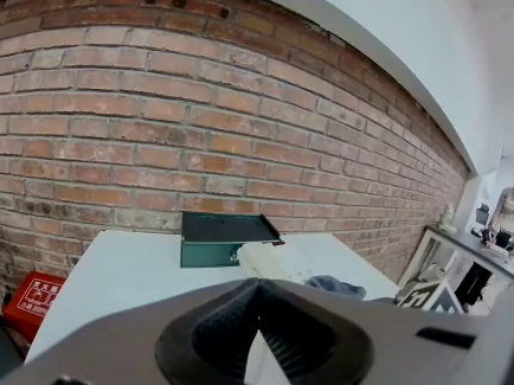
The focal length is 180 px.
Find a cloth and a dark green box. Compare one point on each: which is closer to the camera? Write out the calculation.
Cloth: at (325, 282), depth ≈ 32.7 cm
Dark green box: at (212, 238), depth ≈ 39.8 cm
Comparison: 32.7 < 39.8
Closer: cloth
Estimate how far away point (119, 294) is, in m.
0.259
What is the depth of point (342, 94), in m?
0.536
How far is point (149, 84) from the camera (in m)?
0.359
